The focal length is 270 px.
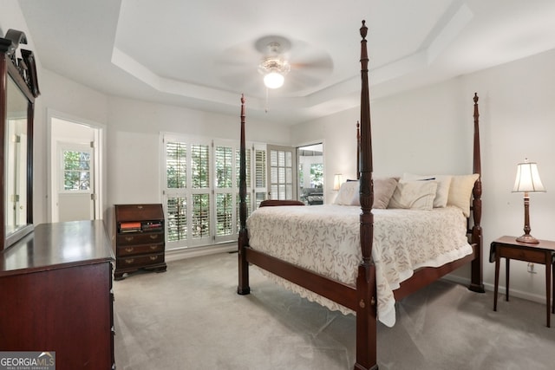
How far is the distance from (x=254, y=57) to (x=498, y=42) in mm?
2361

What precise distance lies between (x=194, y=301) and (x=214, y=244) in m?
2.01

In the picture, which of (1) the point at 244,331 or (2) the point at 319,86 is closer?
(1) the point at 244,331

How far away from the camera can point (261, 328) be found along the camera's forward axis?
217cm

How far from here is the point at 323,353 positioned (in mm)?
1831

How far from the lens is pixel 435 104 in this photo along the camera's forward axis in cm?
343

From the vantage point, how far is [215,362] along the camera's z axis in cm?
175

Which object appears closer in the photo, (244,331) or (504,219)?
(244,331)

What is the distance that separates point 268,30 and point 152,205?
284cm

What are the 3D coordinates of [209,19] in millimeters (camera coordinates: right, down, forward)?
(-595, -1448, 2322)

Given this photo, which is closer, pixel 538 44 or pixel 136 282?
pixel 538 44

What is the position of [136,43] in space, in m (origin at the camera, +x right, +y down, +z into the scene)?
(-1.44, -1.45, 2.72)

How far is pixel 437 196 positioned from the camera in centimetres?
288

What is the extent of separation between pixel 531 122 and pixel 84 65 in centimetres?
465

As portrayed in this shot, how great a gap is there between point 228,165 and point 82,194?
300cm

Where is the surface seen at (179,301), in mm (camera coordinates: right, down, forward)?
(-1006, 1188, 2715)

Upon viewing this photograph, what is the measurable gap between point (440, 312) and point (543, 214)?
1.45m

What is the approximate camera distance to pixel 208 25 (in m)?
2.41

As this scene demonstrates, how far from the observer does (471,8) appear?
195 cm

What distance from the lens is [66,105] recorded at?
3129 millimetres

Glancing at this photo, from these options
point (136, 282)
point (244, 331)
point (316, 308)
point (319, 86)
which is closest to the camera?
point (244, 331)

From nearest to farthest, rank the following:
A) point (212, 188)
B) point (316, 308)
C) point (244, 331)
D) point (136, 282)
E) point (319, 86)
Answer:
1. point (244, 331)
2. point (316, 308)
3. point (136, 282)
4. point (319, 86)
5. point (212, 188)

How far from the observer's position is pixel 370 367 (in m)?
1.61
